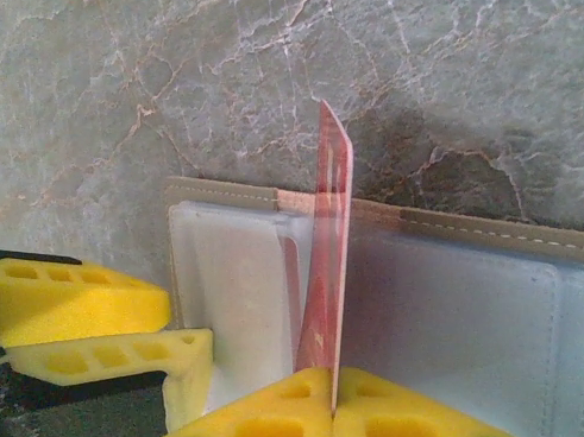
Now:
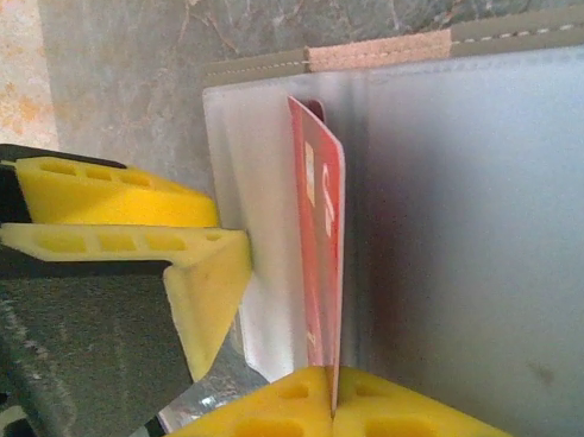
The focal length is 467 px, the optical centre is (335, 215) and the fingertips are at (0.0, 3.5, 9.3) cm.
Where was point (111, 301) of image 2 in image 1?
[117, 415]
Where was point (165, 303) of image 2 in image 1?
[161, 409]
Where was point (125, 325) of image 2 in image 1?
[126, 435]
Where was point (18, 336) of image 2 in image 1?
out of view
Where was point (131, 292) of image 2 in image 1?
[134, 404]
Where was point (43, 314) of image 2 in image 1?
[62, 436]
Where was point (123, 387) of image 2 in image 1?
out of view
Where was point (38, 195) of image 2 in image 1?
[7, 304]
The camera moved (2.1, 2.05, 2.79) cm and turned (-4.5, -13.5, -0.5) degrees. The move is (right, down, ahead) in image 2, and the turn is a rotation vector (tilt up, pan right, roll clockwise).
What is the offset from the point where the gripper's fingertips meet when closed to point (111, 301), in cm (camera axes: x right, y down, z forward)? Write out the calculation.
Same point in image 1: (117, 415)
Lens distortion: small
With the camera's turn undone = (117, 415) rotated by (4.5, 13.5, 0.5) degrees = (243, 359)
Disparity in x = 243 - 111 = 132 px
Pixels from centre = 243 - 335 = -92 px
Depth = (focal length * move right - pixels from centre * move ahead) / disparity = (467 * 2.1 - (-92) * 2.79) / 132 = (980.7 - (-256.68)) / 132 = 1237.38 / 132 = 9.4 cm
Right of the camera = (x - centre x) * depth / focal length = (111 - 335) * 9.4 / 467 = -4.5 cm
Down from the camera = (y - centre y) * depth / focal length = (301 - 215) * 9.4 / 467 = 1.7 cm
Offset = (right, down, depth) - fingertips = (-4.5, 1.7, 9.4) - (0.0, 3.5, 9.3) = (-4.5, -1.8, 0.1) cm
Between the fingers? maybe
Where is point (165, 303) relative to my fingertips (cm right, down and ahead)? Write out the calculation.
Same point in image 1: (161, 409)
Lens distortion: small
With the camera's turn undone = (161, 409) rotated by (4.5, 13.5, 0.5) degrees = (280, 357)
Disparity in x = 280 - 165 = 115 px
Pixels from centre = 280 - 335 = -55 px
Depth = (focal length * move right - pixels from centre * move ahead) / disparity = (467 * 2.1 - (-55) * 2.79) / 115 = (980.7 - (-153.45)) / 115 = 1134.15 / 115 = 9.9 cm
Right of the camera = (x - centre x) * depth / focal length = (165 - 335) * 9.9 / 467 = -3.6 cm
Down from the camera = (y - centre y) * depth / focal length = (303 - 215) * 9.9 / 467 = 1.9 cm
Offset = (right, down, depth) - fingertips = (-3.6, 1.9, 9.9) - (0.0, 3.5, 9.3) = (-3.6, -1.6, 0.6) cm
Between the fingers? maybe
